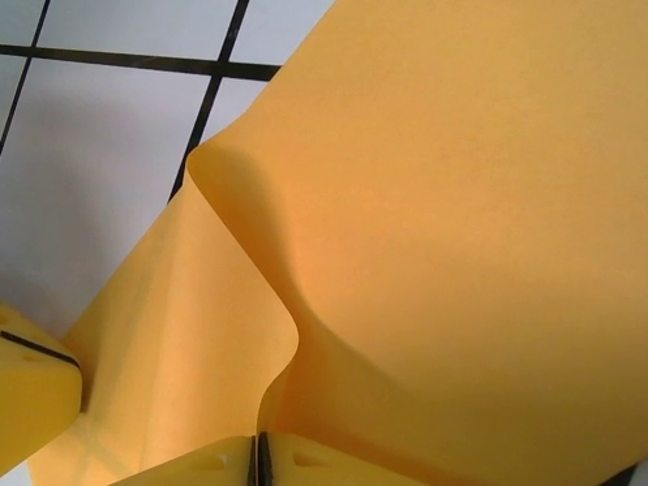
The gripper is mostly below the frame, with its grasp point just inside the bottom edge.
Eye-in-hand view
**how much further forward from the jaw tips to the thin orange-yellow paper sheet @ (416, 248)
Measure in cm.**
1.2

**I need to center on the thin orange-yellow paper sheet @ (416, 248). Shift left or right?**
right

